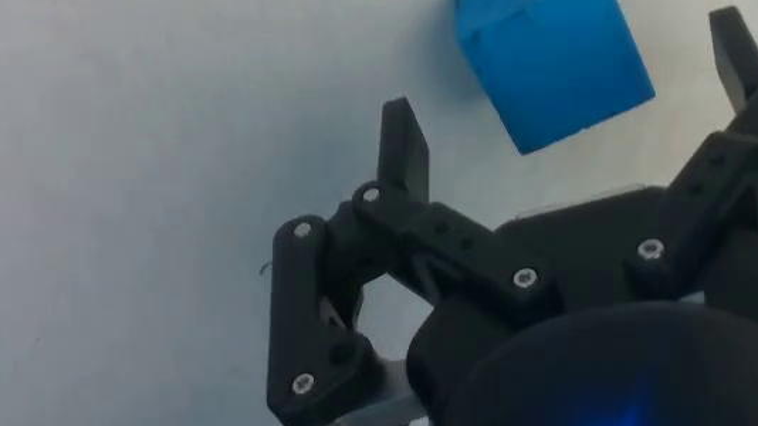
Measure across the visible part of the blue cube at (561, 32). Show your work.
Real size ≈ 4.8 cm
Edge pixels: (476, 73), (618, 6)
Size in pixels = sqrt((618 - 476)^2 + (73 - 6)^2) = 157 px
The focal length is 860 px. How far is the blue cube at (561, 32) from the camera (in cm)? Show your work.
Depth = focal length * real size / size in pixels = 860 * 4.8 / 157 = 26.3 cm
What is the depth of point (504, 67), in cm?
26.9
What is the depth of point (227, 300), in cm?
39.2
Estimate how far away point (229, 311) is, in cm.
39.6
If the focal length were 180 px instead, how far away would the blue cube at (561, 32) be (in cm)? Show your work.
Depth = focal length * real size / size in pixels = 180 * 4.8 / 157 = 5.5 cm
